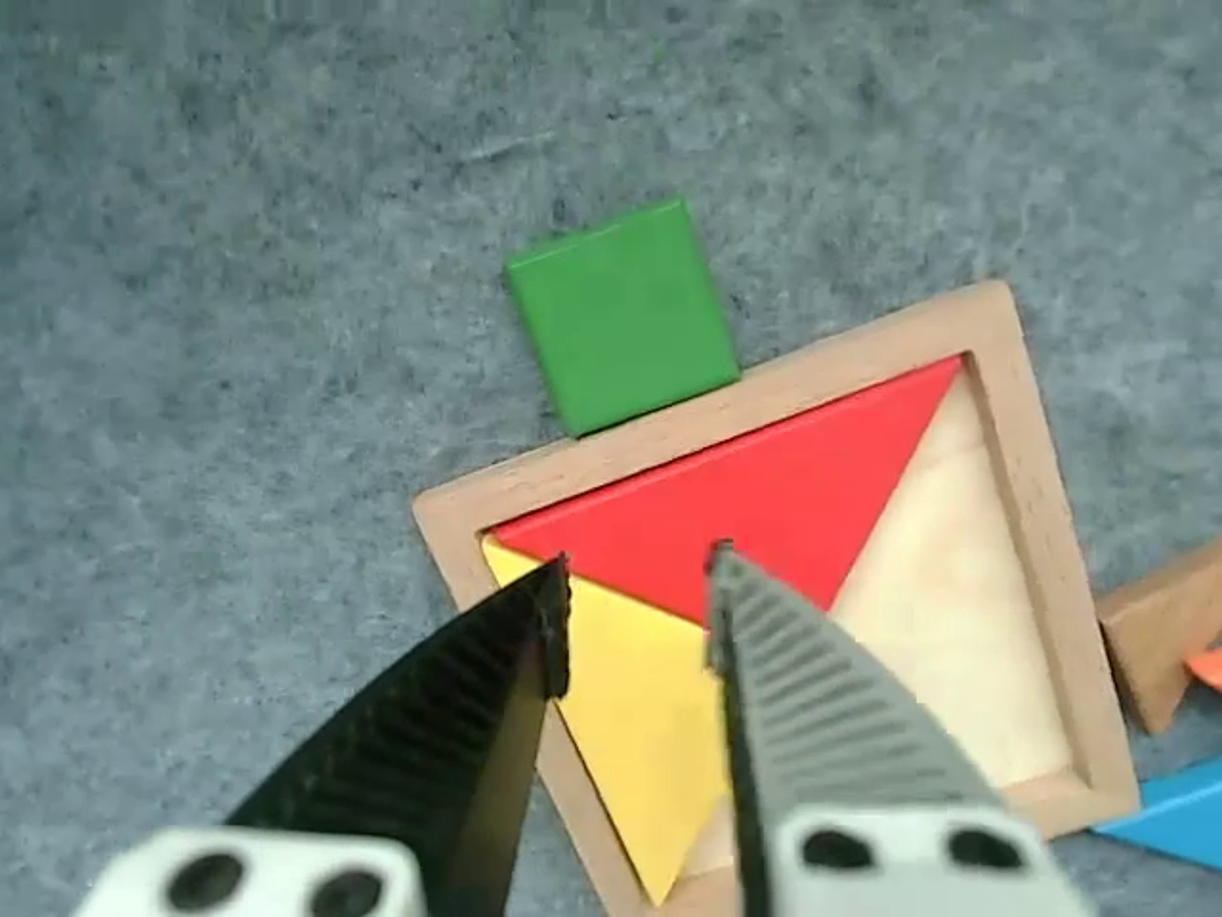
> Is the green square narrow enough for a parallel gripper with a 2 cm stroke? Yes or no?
No.
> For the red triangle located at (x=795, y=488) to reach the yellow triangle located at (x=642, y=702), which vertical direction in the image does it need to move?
Down.
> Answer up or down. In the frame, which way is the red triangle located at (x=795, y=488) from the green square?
Down.
